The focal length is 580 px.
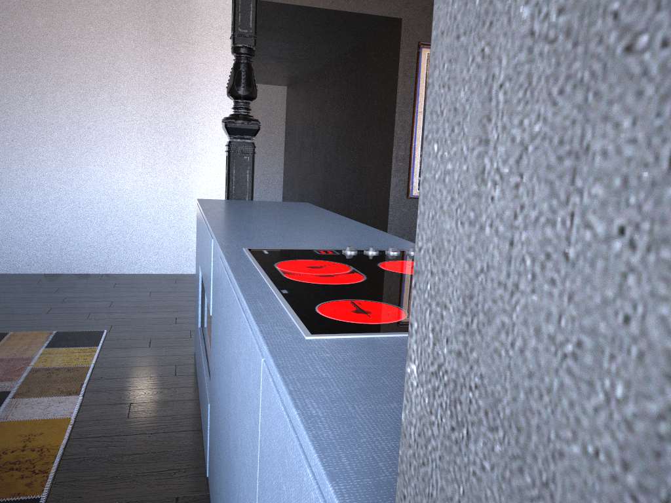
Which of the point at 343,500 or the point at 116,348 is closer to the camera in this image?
the point at 343,500

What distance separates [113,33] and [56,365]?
3067mm

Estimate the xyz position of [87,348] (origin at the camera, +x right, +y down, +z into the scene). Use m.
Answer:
(-1.34, 0.50, 3.13)

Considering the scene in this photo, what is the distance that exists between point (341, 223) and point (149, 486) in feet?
3.74

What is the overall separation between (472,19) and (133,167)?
203 inches

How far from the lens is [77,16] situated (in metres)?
4.68

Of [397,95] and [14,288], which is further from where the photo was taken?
[397,95]

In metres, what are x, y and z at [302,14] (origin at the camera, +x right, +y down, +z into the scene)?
(-0.31, -2.25, 5.43)

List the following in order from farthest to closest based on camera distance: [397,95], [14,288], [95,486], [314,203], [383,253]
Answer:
[314,203] > [397,95] > [14,288] > [95,486] > [383,253]

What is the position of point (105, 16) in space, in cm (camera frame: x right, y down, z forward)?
(-188, -195, 473)

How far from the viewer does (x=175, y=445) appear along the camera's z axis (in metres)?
2.17

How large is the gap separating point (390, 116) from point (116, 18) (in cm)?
256

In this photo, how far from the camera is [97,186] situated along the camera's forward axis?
4.94 meters

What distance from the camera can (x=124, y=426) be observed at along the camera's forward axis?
7.52 feet

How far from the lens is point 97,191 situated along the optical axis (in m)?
4.94

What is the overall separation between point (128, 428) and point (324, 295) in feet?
5.26

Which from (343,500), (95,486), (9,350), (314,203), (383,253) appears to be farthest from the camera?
(314,203)

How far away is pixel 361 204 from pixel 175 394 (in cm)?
418

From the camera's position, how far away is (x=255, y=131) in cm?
328

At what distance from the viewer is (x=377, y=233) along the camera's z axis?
2003 mm

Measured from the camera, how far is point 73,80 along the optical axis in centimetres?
475

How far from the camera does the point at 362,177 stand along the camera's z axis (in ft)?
21.2

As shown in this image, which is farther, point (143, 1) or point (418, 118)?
point (418, 118)
